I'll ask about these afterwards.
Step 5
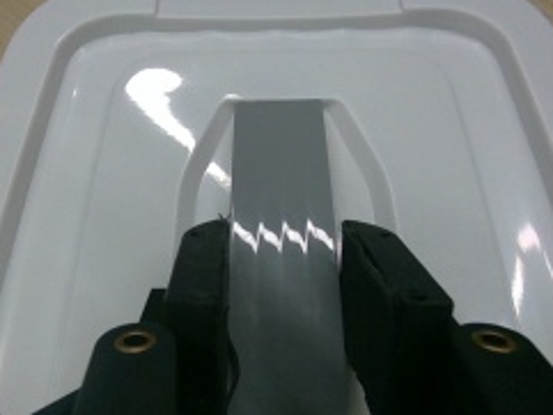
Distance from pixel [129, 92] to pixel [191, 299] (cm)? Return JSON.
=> {"answer_cm": 12.5}
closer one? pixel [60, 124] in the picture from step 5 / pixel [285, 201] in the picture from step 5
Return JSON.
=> {"answer": "pixel [285, 201] in the picture from step 5"}
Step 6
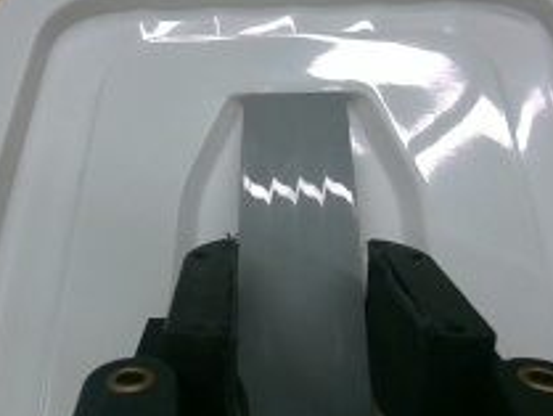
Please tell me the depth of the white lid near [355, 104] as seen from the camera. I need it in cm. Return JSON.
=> {"answer_cm": 16.8}
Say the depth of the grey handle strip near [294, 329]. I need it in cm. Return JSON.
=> {"answer_cm": 10.9}
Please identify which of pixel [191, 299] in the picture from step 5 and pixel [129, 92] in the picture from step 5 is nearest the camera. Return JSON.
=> {"answer": "pixel [191, 299] in the picture from step 5"}
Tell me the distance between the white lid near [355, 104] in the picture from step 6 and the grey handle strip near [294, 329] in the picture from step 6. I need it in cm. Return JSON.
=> {"answer_cm": 8.2}
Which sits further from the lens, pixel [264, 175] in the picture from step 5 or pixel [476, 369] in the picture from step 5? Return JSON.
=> {"answer": "pixel [264, 175] in the picture from step 5"}
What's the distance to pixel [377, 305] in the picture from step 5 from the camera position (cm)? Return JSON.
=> {"answer_cm": 8.4}
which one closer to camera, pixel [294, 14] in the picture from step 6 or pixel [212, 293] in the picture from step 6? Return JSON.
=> {"answer": "pixel [212, 293] in the picture from step 6"}
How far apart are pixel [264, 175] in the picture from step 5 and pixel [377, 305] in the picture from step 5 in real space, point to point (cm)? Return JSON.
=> {"answer_cm": 6.4}
